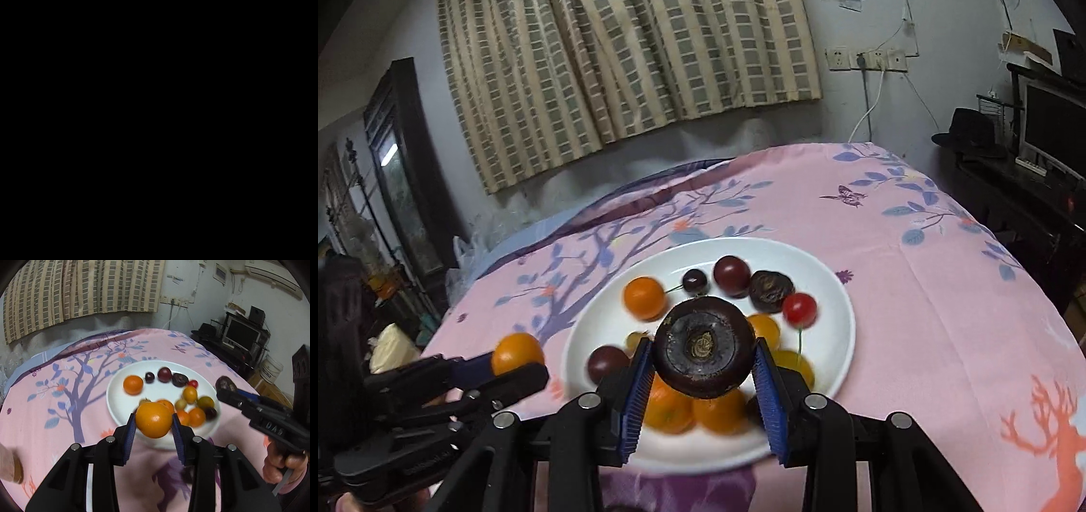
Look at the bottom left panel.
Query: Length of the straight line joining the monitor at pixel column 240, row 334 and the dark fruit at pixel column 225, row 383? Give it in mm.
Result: 1435 mm
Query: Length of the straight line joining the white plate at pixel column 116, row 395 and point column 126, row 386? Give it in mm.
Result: 29 mm
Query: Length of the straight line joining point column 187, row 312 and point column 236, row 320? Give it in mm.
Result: 648 mm
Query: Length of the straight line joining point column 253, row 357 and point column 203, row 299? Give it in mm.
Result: 849 mm
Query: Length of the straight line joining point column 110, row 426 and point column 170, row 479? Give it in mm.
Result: 144 mm
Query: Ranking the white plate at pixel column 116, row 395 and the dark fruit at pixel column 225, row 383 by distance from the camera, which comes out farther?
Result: The white plate
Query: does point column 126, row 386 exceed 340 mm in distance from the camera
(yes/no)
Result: No
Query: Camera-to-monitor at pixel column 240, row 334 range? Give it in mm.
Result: 1037 mm
